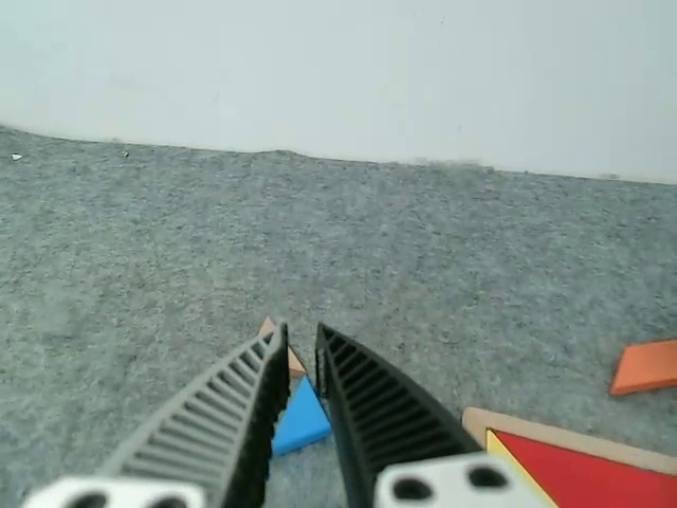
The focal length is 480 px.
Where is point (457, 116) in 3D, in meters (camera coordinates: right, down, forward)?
(0.120, -0.126, 0.455)

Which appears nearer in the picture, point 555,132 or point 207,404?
point 207,404

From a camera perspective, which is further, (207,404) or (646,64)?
(646,64)

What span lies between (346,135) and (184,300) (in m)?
0.235

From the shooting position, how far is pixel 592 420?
28.9 centimetres

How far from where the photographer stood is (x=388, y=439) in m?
0.080

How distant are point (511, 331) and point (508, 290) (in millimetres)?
37

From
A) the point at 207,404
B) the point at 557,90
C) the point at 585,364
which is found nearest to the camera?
the point at 207,404

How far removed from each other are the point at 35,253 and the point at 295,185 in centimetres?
21.3

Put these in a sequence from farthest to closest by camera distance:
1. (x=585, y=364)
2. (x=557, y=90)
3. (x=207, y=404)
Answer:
(x=557, y=90) → (x=585, y=364) → (x=207, y=404)

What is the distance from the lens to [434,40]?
41.5 cm

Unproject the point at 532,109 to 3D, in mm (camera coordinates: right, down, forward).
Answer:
(184, -129, 440)

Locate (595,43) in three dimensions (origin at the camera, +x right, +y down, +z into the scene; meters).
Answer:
(0.219, -0.172, 0.400)

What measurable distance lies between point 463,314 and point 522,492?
28.3 centimetres

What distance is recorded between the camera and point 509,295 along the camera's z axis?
0.354 meters

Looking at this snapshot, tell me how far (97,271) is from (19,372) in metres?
0.088

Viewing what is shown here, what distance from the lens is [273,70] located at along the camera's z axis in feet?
1.476

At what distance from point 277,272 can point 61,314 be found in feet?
0.497

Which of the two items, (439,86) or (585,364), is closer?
(585,364)

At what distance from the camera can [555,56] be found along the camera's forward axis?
41.0 centimetres

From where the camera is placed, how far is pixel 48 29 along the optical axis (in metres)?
0.447

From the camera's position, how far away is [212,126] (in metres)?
0.493

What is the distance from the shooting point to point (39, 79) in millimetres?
483
